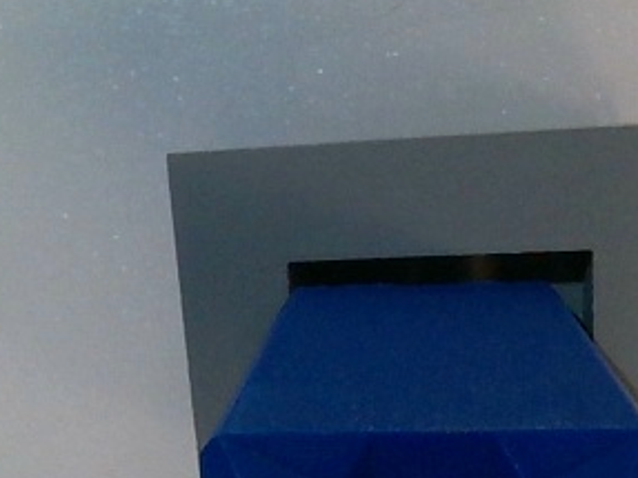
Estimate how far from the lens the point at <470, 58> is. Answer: Estimated at 22.1 centimetres.
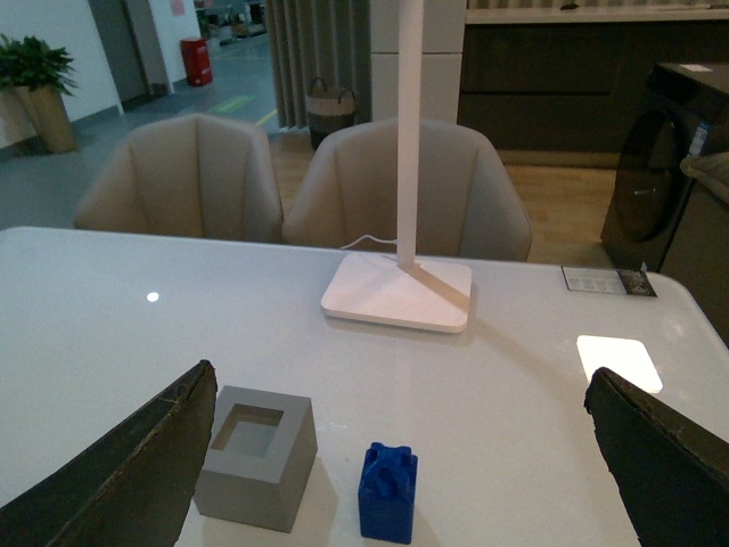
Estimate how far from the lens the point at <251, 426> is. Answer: Estimated at 41.9 centimetres.
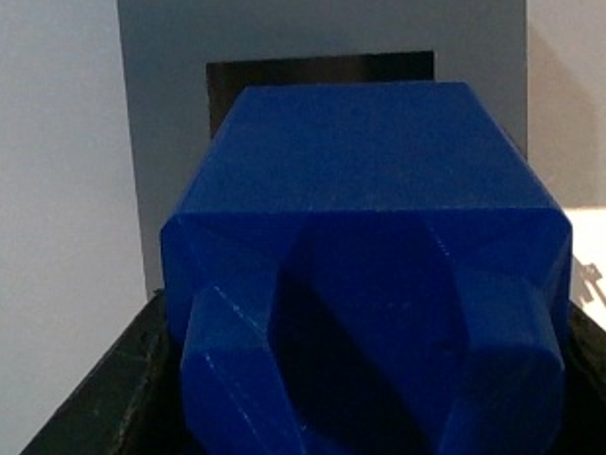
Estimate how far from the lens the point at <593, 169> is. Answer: Estimated at 24.4 centimetres.
